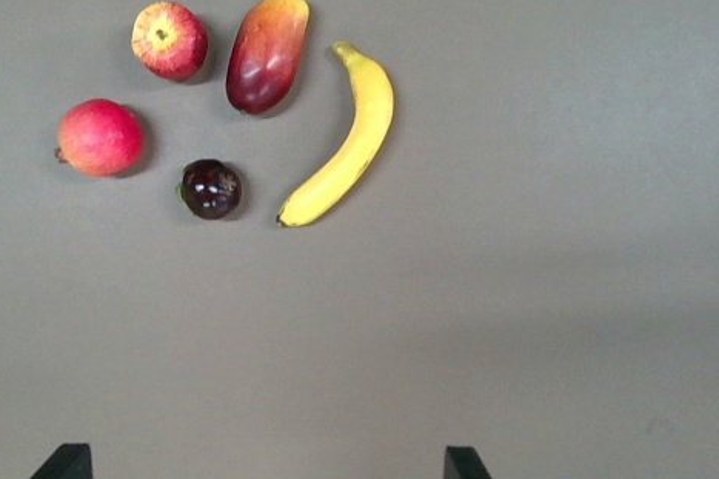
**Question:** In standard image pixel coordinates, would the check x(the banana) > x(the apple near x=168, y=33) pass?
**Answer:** yes

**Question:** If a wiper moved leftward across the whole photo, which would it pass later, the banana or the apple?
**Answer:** the apple

